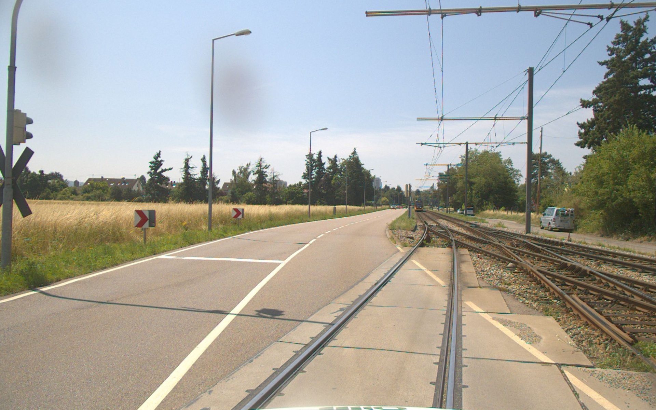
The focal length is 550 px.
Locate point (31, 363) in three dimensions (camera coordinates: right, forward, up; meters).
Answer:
(-2.87, 5.25, -1.47)

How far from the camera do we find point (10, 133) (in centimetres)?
1003

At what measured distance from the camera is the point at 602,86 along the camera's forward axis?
51440mm

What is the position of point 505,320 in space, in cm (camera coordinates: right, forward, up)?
(238, 762, -157)

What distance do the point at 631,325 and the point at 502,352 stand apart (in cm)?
360

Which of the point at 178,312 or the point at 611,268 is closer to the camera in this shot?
the point at 178,312

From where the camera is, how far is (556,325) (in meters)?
7.37

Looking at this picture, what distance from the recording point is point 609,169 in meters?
36.1

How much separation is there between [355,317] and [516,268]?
30.5ft

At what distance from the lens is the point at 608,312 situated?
30.6 ft

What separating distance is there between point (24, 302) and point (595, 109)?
65345mm

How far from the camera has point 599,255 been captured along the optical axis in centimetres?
1900

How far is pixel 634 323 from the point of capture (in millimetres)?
8522

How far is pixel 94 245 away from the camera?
52.2 ft

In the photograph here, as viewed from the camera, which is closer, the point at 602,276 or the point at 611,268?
the point at 602,276

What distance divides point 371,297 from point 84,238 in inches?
377

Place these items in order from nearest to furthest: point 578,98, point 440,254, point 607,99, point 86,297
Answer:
1. point 86,297
2. point 440,254
3. point 607,99
4. point 578,98

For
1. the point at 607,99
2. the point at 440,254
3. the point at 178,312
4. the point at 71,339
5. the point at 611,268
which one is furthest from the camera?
the point at 607,99

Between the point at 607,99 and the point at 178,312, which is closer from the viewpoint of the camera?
the point at 178,312

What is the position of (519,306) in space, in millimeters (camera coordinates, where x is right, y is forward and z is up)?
(2898, 8586, -1561)

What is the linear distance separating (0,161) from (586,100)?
64331 millimetres

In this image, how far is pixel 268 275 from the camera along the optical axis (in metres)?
11.8

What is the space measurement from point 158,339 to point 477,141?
3431cm
